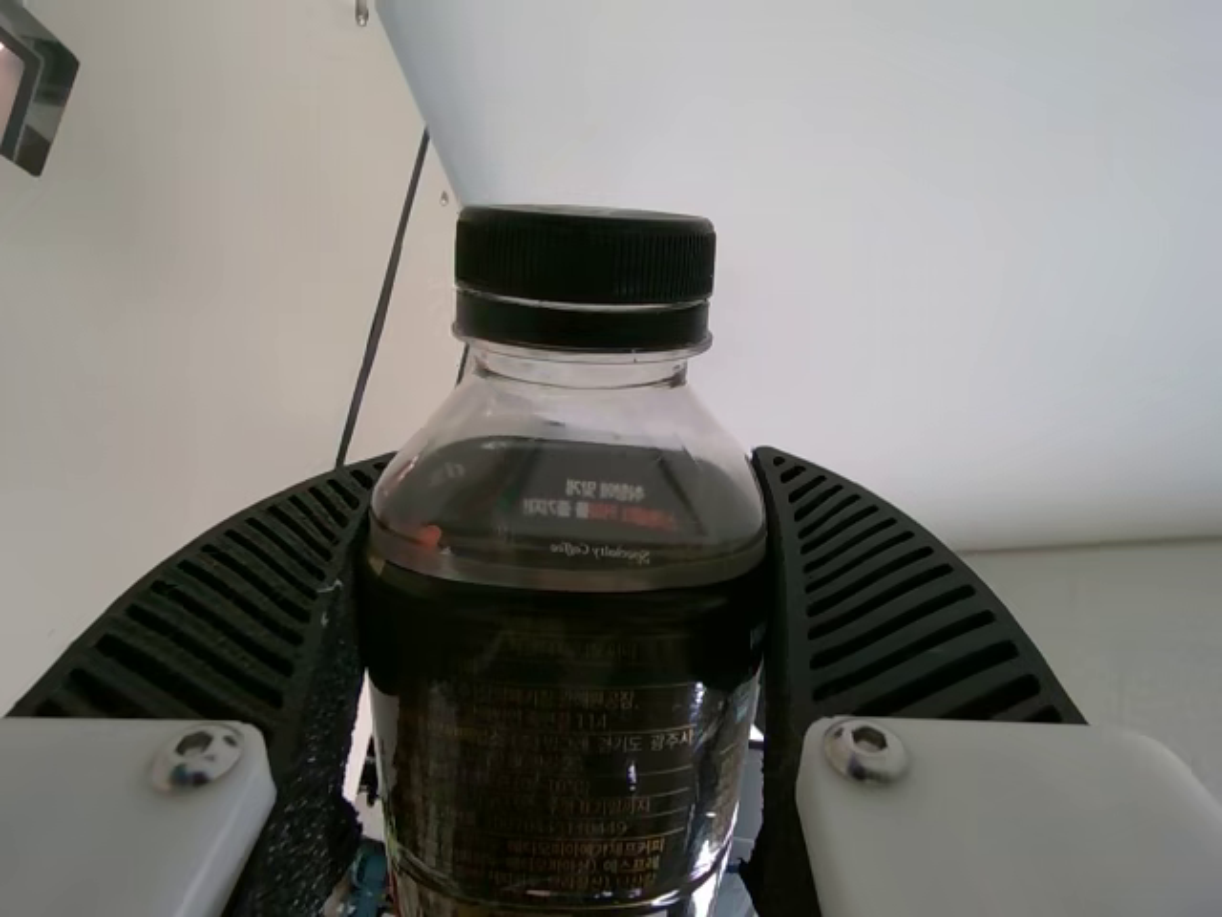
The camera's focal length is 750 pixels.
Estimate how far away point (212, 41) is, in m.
0.382
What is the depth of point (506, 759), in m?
0.095
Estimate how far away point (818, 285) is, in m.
0.781
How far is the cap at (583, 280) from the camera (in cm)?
9.7
